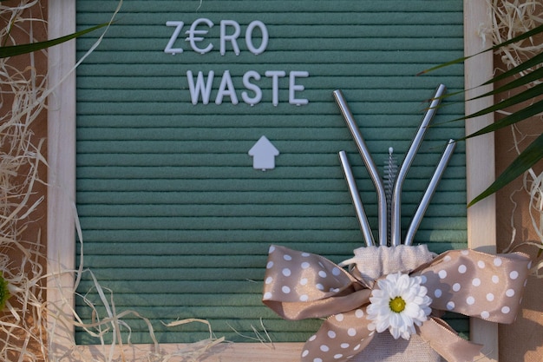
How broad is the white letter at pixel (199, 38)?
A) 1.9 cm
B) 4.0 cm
A)
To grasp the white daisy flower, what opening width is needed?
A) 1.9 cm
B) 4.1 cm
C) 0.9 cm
B)
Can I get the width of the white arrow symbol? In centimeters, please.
1.9 cm
